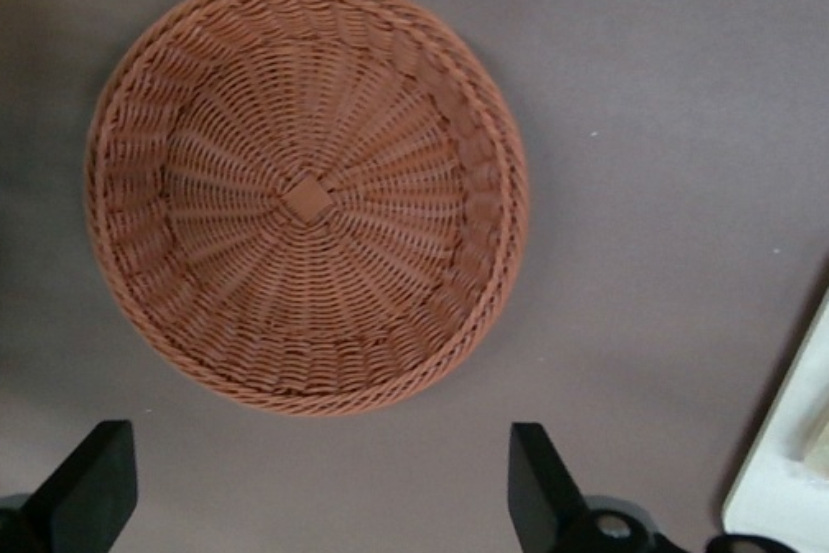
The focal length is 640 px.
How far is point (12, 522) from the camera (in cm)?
10.7
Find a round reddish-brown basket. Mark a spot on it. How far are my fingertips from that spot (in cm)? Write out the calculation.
Where the fingertips would meet: at (327, 432), depth ≈ 16.3 cm
Round reddish-brown basket: at (306, 168), depth ≈ 44.6 cm
Forward = object depth - fingertip depth = 44.6 - 16.3 = 28.3 cm
Right of the fingertips ≈ -3.5 cm
Down from the fingertips ≈ -9.3 cm
Total distance = sqrt(forward^2 + right^2 + down^2) = sqrt(28.3^2 + (-3.5)^2 + (-9.3)^2) = 30.0 cm
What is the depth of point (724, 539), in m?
0.10
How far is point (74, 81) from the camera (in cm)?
46.3
